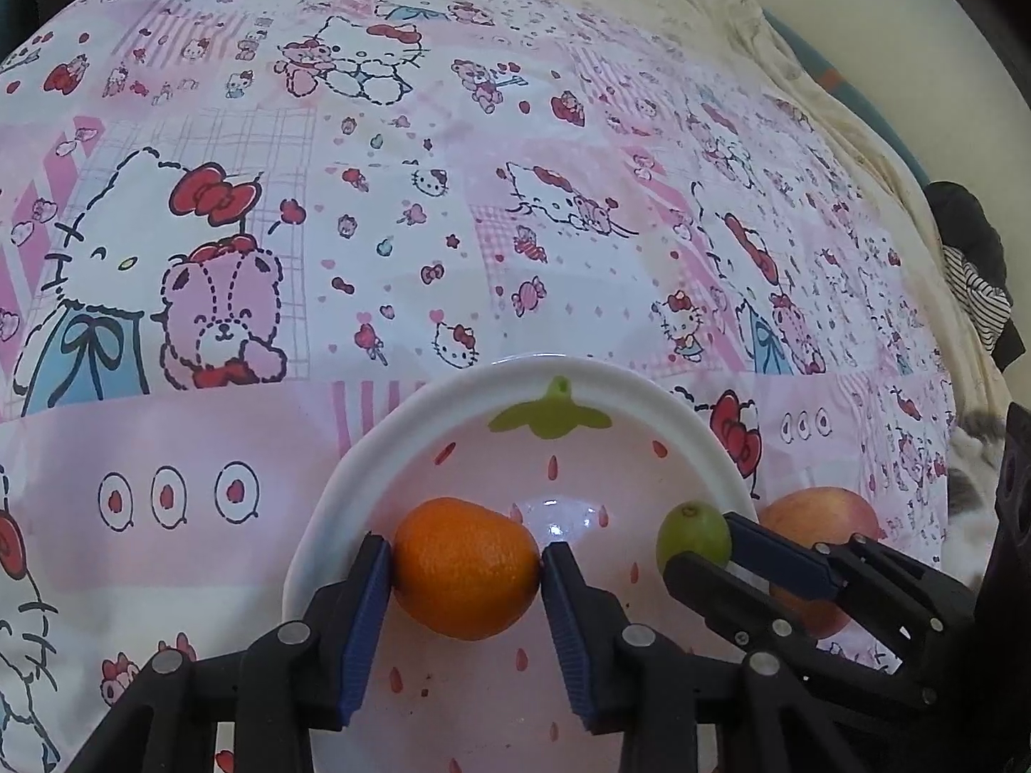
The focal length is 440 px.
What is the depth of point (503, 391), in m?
0.148
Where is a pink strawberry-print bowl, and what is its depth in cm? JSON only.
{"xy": [467, 762], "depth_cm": 12.6}
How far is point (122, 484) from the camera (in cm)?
10.5
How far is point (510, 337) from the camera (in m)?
0.161
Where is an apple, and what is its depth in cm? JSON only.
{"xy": [811, 515], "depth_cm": 15.3}
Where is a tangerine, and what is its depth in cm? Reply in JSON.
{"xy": [467, 566], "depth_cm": 10.3}
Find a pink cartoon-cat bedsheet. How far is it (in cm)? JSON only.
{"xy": [210, 225], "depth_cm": 13.1}
